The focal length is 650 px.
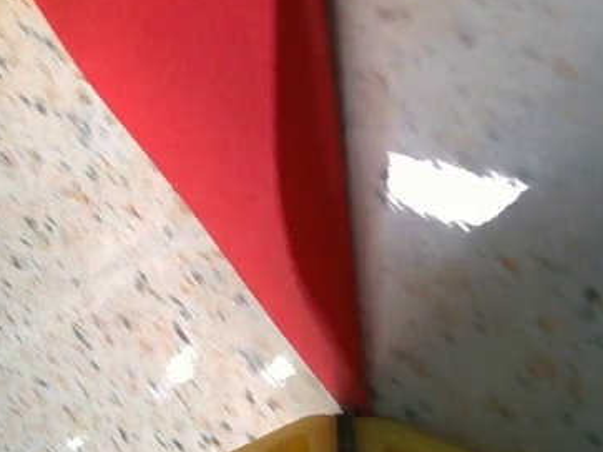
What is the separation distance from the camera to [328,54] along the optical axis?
7.1cm

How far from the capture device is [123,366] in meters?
0.134

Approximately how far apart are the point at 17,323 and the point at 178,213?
3.28 inches

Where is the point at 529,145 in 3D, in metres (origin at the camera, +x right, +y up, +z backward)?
(0.022, 0.008, -0.061)

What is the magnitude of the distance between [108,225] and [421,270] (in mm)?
64

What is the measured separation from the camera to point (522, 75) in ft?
0.192

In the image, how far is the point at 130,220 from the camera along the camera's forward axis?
0.367 feet

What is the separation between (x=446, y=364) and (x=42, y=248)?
94 mm

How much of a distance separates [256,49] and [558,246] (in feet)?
0.129

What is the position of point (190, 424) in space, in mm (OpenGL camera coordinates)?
(-21, -38, -125)

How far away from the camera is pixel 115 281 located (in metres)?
0.123

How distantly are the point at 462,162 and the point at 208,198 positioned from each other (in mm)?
40

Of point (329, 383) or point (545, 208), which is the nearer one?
point (545, 208)

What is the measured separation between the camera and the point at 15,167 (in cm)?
13.2

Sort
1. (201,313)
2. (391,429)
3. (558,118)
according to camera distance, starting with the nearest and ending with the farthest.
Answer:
1. (558,118)
2. (391,429)
3. (201,313)

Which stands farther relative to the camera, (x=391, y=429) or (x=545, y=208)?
(x=391, y=429)

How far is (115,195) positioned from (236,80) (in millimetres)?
43

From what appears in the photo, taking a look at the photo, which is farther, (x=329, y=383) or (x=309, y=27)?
(x=329, y=383)

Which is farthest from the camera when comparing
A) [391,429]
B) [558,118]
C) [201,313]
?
[201,313]

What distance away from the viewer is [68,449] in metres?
0.173

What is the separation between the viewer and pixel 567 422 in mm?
70

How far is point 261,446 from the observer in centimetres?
8.1

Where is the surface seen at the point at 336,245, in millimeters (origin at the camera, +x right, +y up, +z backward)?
(4, -2, -80)
